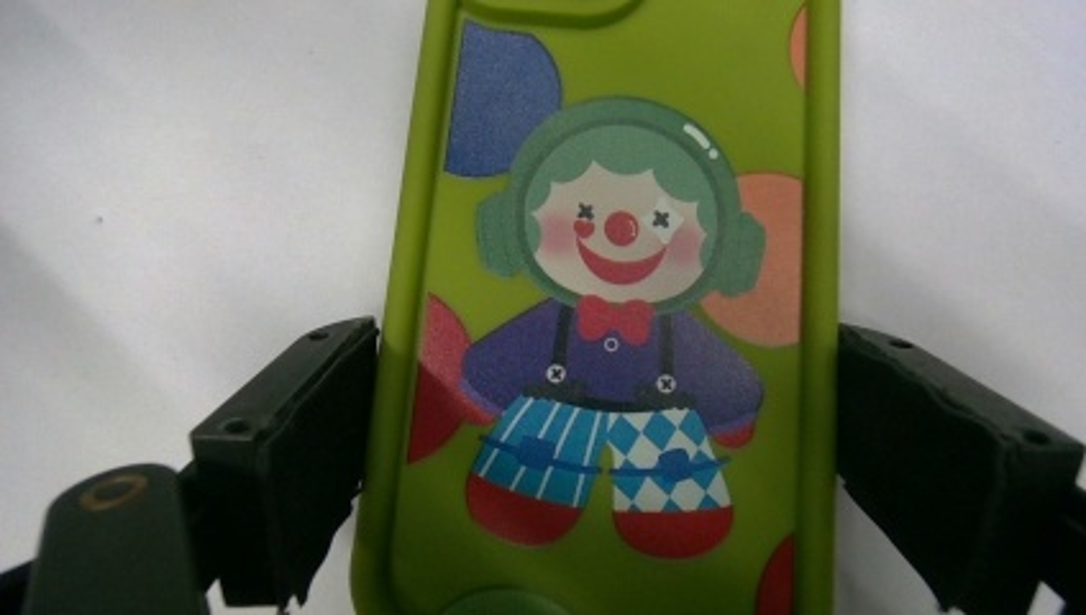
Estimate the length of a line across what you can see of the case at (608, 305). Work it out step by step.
Actual span ≈ 6.5 cm
Edges: (387, 304), (832, 307)
Span in pixels = √((832 − 387)² + (307 − 304)²) = 445 px
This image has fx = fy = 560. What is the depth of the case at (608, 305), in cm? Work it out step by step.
Depth = focal length × actual span ÷ span in pixels = 560 × 6.5 ÷ 445 = 8.2 cm
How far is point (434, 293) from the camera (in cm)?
8.3
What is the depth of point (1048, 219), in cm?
10.3
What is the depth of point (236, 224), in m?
0.108
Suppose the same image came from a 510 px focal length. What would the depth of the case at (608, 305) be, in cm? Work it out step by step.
Depth = focal length × actual span ÷ span in pixels = 510 × 6.5 ÷ 445 = 7.4 cm
